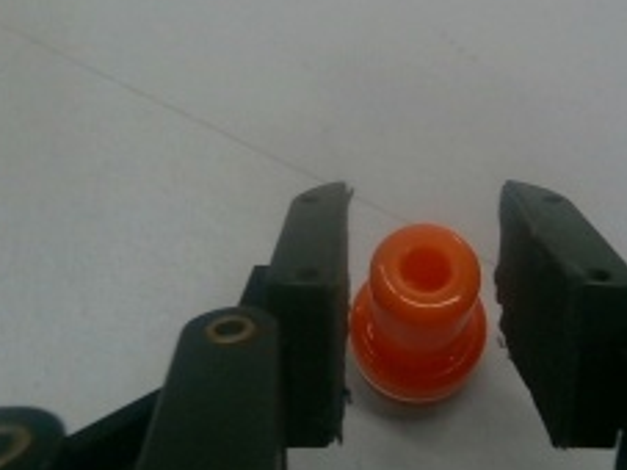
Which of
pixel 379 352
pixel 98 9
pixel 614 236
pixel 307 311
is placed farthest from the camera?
pixel 98 9

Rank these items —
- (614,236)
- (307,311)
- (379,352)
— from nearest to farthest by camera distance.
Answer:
(307,311) → (379,352) → (614,236)

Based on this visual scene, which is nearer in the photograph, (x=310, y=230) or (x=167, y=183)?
(x=310, y=230)

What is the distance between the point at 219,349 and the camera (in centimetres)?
6.7

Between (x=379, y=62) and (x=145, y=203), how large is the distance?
0.241 feet

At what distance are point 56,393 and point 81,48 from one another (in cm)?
9.8

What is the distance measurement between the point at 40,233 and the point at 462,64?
11.7cm

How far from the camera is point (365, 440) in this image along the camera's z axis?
0.401 ft

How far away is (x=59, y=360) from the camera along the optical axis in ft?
0.437

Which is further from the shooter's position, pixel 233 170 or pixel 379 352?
pixel 233 170

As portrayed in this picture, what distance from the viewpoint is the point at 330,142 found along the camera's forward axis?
0.154 meters

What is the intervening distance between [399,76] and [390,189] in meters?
0.037

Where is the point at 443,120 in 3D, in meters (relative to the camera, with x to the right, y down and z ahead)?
(0.035, -0.030, 0.155)

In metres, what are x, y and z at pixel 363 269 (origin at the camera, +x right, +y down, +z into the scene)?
(0.012, 0.008, 0.137)

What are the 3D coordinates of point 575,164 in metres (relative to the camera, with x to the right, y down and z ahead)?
(0.067, -0.018, 0.146)

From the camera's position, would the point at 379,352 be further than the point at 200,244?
No

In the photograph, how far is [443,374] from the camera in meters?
0.111

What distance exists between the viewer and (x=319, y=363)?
0.076 m

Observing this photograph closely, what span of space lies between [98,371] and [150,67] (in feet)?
0.278

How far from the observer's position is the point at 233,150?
0.155 m

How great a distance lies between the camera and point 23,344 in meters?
0.136

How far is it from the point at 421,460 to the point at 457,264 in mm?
46

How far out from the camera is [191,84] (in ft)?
0.547
